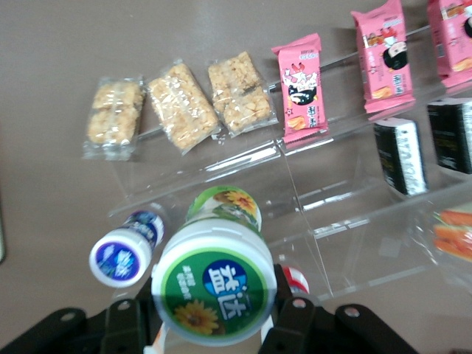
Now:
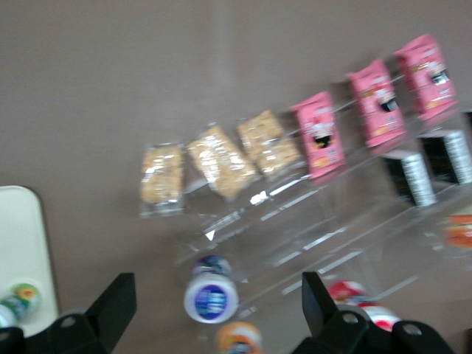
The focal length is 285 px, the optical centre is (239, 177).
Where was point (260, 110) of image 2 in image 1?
[239, 52]
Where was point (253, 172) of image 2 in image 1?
[214, 123]
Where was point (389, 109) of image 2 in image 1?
[398, 66]
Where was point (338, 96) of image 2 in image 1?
[342, 46]
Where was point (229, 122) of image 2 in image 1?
[202, 62]
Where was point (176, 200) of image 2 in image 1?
[122, 143]
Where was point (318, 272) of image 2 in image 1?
[284, 254]
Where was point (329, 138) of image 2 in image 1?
[310, 93]
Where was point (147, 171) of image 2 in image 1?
[98, 106]
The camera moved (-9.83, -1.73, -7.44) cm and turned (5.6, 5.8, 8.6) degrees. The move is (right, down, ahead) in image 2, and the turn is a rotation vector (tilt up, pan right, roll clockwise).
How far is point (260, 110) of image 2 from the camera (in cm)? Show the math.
In image 1: (239, 52)
Lens distortion: small
Without the rotation = (239, 52) rotated by (-5.6, -5.8, -8.6) degrees = (194, 86)
Shift in x = 194 - 260 = -66 px
Pixels from centre = 194 - 239 = -45 px
Depth = (focal length * move right - pixels from centre * move ahead) / shift = (285 * (-9.83) - (-45) * (-7.44)) / (-66) = (-2801.55 - 334.8) / (-66) = -3136.35 / (-66) = 47.5 cm
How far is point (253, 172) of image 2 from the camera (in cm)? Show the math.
In image 1: (214, 123)
Lens distortion: small
Without the rotation = (214, 123) rotated by (-5.6, -5.8, -8.6) degrees = (179, 157)
Shift in x = 179 - 253 = -74 px
Pixels from centre = 179 - 239 = -60 px
Depth = (focal length * move right - pixels from centre * move ahead) / shift = (285 * (-9.83) - (-60) * (-7.44)) / (-74) = (-2801.55 - 446.4) / (-74) = -3247.95 / (-74) = 43.9 cm
